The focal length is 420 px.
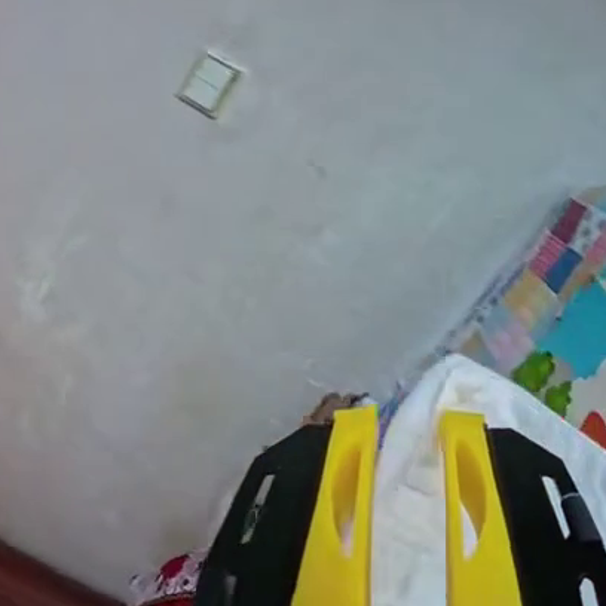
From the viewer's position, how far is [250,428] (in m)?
1.438

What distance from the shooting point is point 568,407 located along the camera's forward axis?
0.529 meters

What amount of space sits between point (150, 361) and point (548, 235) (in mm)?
1275

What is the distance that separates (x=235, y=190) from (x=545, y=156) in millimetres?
898

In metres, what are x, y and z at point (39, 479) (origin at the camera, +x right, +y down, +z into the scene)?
(-1.249, 0.692, 1.659)

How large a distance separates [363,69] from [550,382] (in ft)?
3.158

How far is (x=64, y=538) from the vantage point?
176.3cm

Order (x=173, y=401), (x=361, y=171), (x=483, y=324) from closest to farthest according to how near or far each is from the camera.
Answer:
(x=483, y=324), (x=361, y=171), (x=173, y=401)

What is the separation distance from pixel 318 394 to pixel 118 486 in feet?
3.196

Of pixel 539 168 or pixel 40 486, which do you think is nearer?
pixel 539 168

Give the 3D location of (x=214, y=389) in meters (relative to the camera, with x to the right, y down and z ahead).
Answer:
(-0.305, 0.280, 1.415)

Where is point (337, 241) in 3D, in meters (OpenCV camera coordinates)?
(0.096, -0.180, 1.241)

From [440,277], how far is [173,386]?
954mm

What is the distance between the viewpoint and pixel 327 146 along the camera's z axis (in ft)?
3.864

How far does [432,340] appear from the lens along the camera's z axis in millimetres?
1279

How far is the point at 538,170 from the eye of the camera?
110.7 cm

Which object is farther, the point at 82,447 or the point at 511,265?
the point at 82,447

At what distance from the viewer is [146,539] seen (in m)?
1.671

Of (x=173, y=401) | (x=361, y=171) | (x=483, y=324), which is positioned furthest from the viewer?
(x=173, y=401)

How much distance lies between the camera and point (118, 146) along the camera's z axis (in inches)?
49.29

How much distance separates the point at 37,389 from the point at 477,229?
1.679 meters

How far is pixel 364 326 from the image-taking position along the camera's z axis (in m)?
1.300

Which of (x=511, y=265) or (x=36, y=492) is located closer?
(x=511, y=265)
